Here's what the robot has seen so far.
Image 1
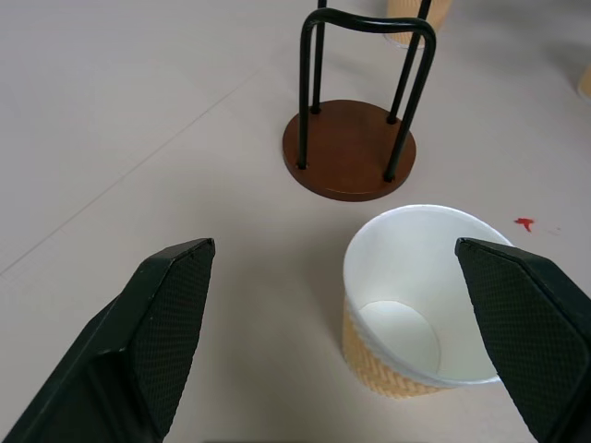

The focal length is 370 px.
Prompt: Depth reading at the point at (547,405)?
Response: 66 mm.

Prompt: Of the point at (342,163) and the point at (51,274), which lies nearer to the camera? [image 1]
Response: Going with the point at (51,274).

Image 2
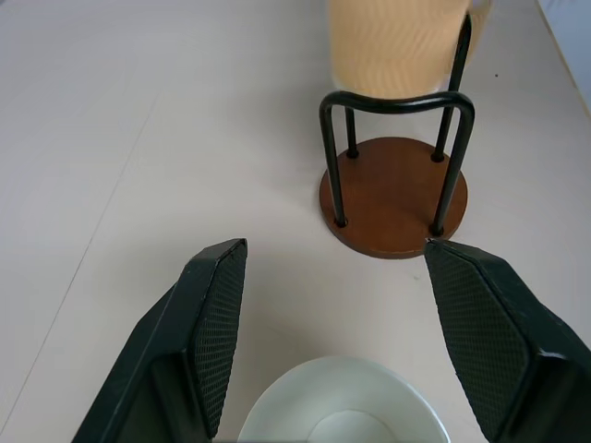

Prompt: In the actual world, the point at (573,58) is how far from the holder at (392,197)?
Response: Roughly 235 mm in a straight line.

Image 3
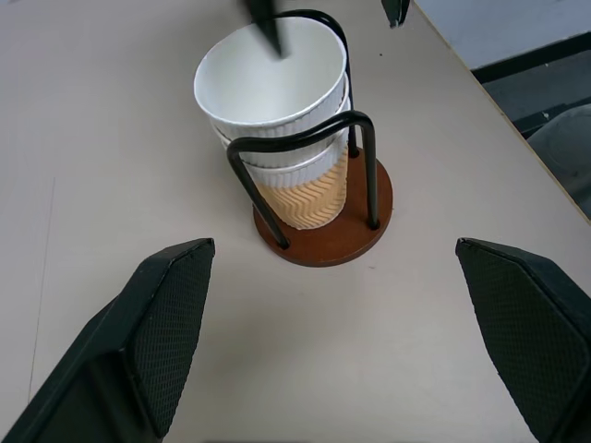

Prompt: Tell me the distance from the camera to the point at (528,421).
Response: Roughly 71 mm.

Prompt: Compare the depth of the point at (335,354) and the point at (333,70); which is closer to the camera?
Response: The point at (333,70) sits closer.

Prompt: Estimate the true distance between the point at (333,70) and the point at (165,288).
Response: They're about 139 mm apart.

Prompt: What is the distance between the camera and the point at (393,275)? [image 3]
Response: Close to 238 mm.

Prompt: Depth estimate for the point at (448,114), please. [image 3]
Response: 291 mm, roughly.

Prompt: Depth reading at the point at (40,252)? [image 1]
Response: The depth is 229 mm.

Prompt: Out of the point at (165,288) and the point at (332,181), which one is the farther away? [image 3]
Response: Probably the point at (332,181).

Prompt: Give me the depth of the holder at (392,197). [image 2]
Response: Somewhere near 258 mm.

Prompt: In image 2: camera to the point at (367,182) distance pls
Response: About 269 mm from the camera.

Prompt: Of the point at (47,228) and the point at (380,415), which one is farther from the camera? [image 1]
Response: I think the point at (47,228).

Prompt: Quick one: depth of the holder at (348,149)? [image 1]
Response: Its depth is about 271 mm.

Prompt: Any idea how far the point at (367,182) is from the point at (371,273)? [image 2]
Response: Close to 70 mm.

